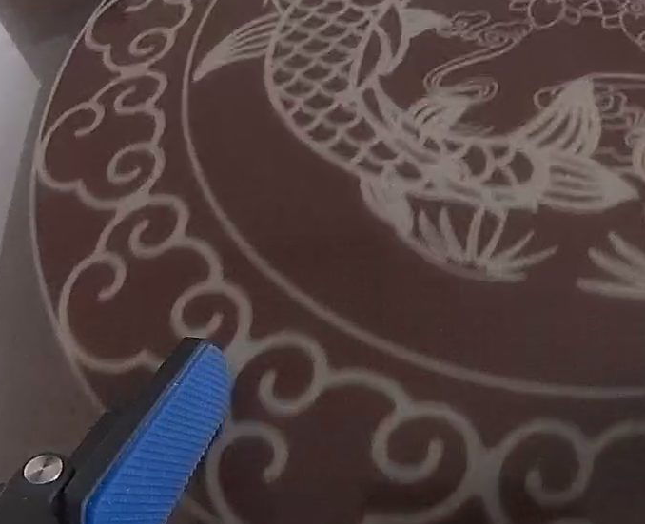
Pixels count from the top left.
Operator: Estimate the real-world distance between the point at [398, 353] and the point at [577, 261]. In millimeters, please.
Robot: approx 45 millimetres
Operator: Guess how far the point at [476, 195] is from the lens. In millimeters, please.
Robot: Approximately 136 millimetres.
Operator: What's the distance from my viewpoint to the point at [509, 435]? In millimeters, please.
Robot: It's 110 millimetres away.
Operator: Roughly how far is the point at [596, 370] from the point at [435, 135] in the actual scene? In millimeters, please.
Robot: Best guess: 72 millimetres.
Operator: Let me know the depth of the point at [577, 261]. In millimeters, please.
Robot: It's 122 millimetres away.
